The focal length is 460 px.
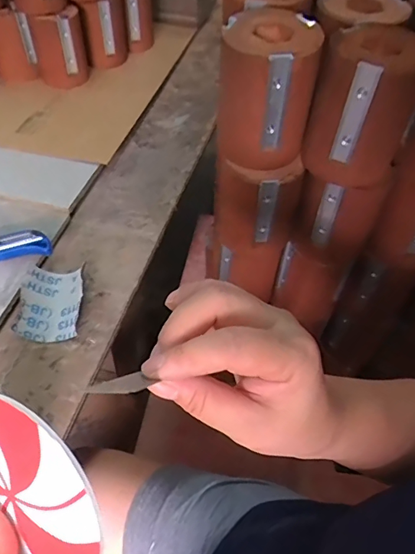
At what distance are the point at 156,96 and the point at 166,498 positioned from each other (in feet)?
2.097

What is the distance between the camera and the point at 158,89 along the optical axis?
824 millimetres

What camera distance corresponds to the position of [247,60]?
0.357 metres

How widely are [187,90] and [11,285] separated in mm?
486

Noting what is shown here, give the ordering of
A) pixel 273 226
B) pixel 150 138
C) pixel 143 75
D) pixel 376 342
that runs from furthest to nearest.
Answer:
pixel 143 75, pixel 150 138, pixel 376 342, pixel 273 226

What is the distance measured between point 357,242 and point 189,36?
2.093 ft

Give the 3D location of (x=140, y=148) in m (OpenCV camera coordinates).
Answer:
(-0.101, -0.192, 0.715)

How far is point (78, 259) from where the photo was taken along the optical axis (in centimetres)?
55.8

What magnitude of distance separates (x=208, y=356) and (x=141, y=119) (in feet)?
2.130

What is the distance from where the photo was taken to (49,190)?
24.38 inches

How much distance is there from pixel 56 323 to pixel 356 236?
1.070ft

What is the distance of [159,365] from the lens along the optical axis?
0.194 meters

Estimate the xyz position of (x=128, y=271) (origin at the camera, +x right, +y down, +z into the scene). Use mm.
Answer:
(-93, -5, 549)

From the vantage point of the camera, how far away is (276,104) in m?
0.380

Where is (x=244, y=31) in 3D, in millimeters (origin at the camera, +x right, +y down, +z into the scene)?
(28, -189, 373)

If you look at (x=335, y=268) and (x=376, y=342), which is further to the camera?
(x=376, y=342)

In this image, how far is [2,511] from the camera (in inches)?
8.00

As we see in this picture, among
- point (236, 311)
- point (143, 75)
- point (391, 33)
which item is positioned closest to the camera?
point (236, 311)

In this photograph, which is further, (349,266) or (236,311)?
(349,266)

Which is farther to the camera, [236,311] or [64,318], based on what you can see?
[64,318]

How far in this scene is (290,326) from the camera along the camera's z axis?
214 millimetres

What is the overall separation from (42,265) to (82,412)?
0.628 ft

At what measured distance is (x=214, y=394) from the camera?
210mm
